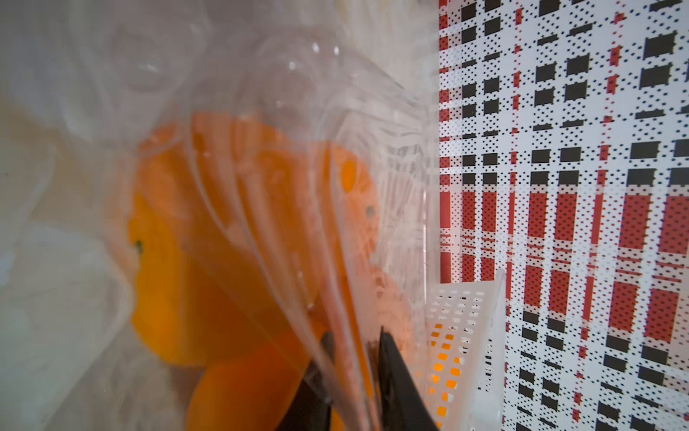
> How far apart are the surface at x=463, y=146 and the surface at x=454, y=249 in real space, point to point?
0.181 meters
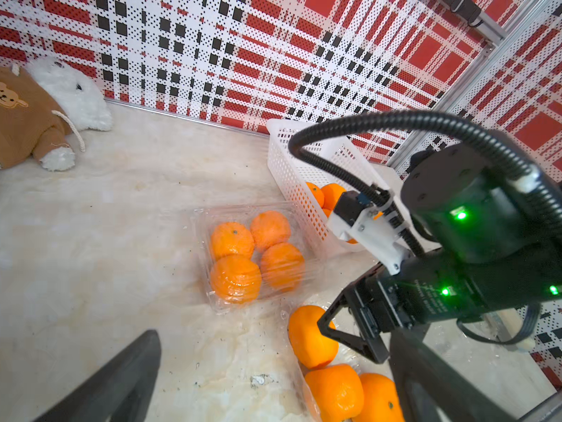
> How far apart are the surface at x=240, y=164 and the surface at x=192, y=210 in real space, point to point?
0.186 meters
